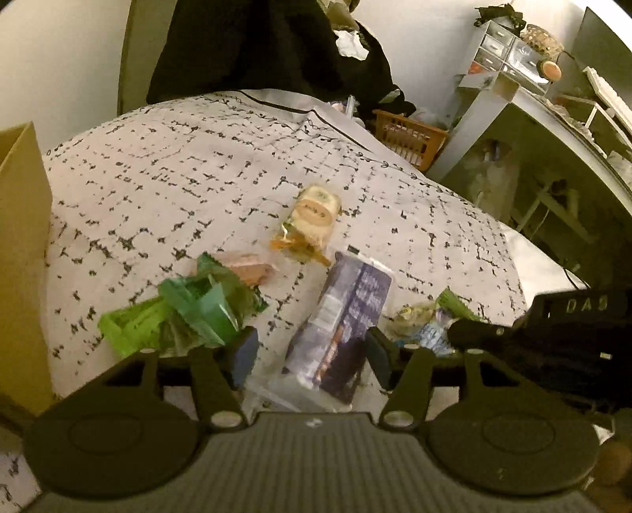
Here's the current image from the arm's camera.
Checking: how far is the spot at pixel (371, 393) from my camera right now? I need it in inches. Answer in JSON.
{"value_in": 6.0}
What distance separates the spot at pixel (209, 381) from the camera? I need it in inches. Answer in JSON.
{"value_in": 2.9}
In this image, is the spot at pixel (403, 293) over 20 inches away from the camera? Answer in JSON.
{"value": false}
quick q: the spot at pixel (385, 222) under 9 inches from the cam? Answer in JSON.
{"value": false}
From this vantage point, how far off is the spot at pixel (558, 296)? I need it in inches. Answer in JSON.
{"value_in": 3.5}
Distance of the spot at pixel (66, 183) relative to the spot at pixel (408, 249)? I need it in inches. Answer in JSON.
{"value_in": 13.8}
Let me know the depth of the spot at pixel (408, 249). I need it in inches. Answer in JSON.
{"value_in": 10.7}
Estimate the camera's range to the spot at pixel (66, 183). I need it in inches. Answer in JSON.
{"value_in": 8.2}
